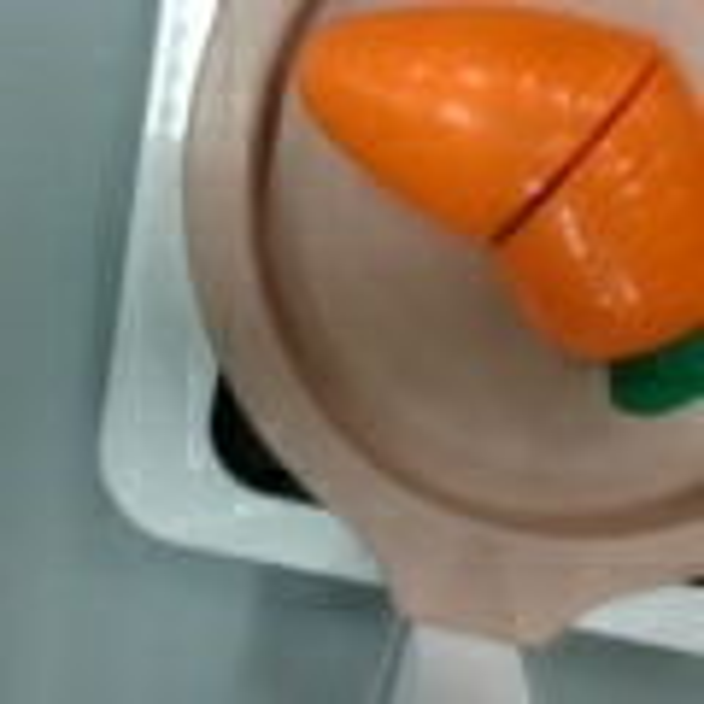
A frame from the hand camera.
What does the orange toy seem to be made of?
It seems to be made of shiny plastic.
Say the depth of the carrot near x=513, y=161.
11.5 centimetres
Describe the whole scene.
A toy carrot with a green top lies in a pinkish-beige toy pan. The pan sits on a white base with rounded corners and dark parts, which looks like a toy stove. Everything rests on a plain grey surface.
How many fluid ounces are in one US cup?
8 fluid ounces
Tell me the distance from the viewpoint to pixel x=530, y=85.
11.4 centimetres
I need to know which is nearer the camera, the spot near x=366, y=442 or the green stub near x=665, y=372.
the green stub
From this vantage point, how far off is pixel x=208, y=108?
13.4 centimetres
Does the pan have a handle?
Yes, a handle sticks out from the pan's rim.
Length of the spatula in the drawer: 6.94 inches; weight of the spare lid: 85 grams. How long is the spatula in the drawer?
6.94 inches
